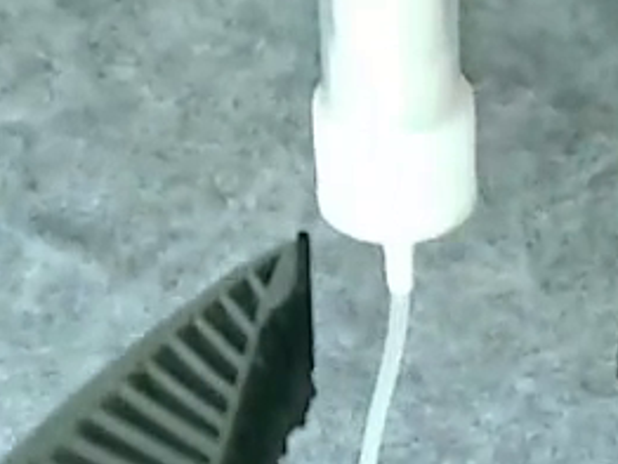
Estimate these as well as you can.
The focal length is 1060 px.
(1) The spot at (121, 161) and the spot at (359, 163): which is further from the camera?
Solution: the spot at (121, 161)
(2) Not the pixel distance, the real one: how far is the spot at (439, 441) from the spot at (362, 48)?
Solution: about 0.097 m
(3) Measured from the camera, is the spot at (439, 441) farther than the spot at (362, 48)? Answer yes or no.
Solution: yes
